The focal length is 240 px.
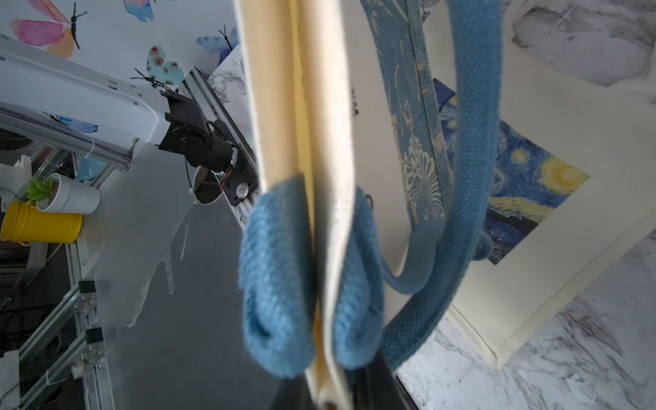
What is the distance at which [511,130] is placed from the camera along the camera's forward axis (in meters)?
0.319

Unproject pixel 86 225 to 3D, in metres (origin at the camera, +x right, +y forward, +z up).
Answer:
(-0.665, 0.667, -0.052)

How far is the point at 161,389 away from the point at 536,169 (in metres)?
0.692

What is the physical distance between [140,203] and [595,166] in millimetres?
839

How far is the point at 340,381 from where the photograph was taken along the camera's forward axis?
0.061m

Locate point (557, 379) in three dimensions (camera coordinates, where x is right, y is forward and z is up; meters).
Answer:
(0.244, 0.257, -0.173)

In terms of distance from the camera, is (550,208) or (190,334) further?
(190,334)

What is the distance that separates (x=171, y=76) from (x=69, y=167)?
0.631 meters

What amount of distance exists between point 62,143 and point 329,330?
78.3 cm

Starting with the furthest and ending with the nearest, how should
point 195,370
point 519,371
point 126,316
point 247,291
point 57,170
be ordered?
point 57,170 > point 126,316 > point 195,370 > point 519,371 > point 247,291

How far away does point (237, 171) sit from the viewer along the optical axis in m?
0.478

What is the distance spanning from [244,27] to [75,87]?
35.3 cm

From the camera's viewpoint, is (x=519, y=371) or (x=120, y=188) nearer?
(x=519, y=371)

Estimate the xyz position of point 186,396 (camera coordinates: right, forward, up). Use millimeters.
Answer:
(-248, 429, -313)

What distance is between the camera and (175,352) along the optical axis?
458 millimetres

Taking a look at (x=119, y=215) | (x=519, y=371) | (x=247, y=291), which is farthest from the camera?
(x=119, y=215)

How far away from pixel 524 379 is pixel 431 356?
95 millimetres

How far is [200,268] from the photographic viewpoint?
47.8 cm

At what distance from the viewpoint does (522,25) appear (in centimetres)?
34.5

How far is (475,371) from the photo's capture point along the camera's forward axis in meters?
0.284

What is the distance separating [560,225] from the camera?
28.0 cm

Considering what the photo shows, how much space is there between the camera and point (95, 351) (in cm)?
53.8

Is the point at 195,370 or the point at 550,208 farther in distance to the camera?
the point at 195,370
